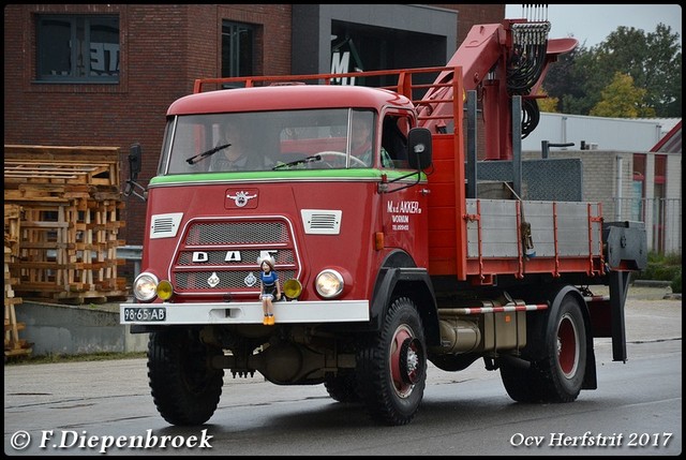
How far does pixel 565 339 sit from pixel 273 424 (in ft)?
13.3

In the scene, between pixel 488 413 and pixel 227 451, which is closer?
pixel 227 451

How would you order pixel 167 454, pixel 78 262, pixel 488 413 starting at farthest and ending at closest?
pixel 78 262, pixel 488 413, pixel 167 454

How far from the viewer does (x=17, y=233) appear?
2269cm

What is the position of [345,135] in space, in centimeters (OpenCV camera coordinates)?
(2, -86, 1313)

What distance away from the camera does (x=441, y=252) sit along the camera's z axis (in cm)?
1403

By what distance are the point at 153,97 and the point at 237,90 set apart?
780 inches

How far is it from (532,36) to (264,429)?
7.61 m

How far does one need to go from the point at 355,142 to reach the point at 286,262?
135cm

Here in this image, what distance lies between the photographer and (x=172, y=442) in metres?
12.2

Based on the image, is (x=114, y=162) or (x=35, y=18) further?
(x=35, y=18)

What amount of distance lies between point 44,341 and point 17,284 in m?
1.27

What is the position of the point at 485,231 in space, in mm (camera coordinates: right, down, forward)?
(1410, 11, 14383)

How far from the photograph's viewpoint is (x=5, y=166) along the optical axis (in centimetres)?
2520

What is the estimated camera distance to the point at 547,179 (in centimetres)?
1709

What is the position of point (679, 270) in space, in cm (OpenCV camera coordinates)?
(924, 112, 3981)

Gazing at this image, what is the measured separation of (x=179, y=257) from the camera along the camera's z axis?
1287 cm

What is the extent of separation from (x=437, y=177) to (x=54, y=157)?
12.8 metres

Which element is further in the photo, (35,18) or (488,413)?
(35,18)

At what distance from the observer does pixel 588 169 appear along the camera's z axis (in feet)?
150

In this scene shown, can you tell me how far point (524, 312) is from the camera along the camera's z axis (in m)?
15.5

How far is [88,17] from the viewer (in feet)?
108

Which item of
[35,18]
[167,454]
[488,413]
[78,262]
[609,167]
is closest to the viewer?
[167,454]
